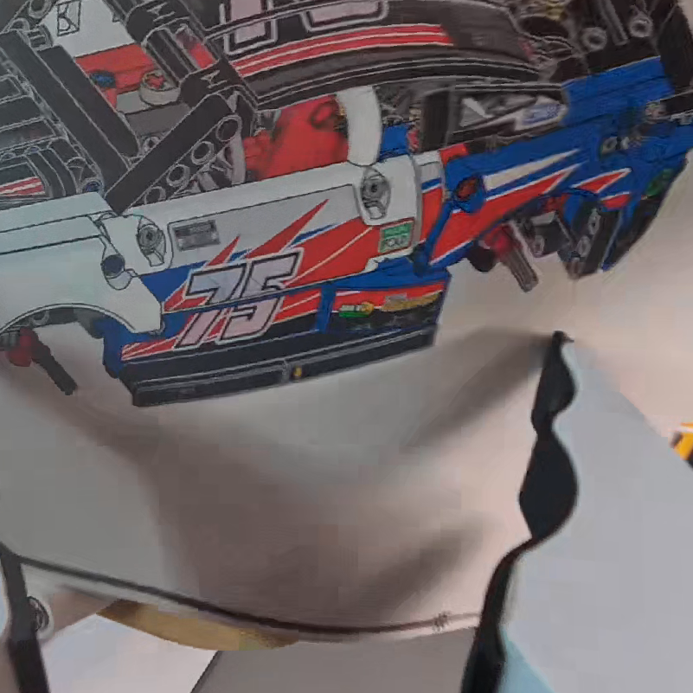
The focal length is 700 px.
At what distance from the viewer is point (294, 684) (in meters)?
0.309

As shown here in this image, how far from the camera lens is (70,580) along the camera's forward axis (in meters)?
0.153

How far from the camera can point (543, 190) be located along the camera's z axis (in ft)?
0.420

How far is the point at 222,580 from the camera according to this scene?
0.500ft

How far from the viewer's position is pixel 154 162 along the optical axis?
0.412 ft

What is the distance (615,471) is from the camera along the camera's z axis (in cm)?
9.7

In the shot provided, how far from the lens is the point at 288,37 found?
120 millimetres

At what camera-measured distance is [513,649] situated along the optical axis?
70 mm
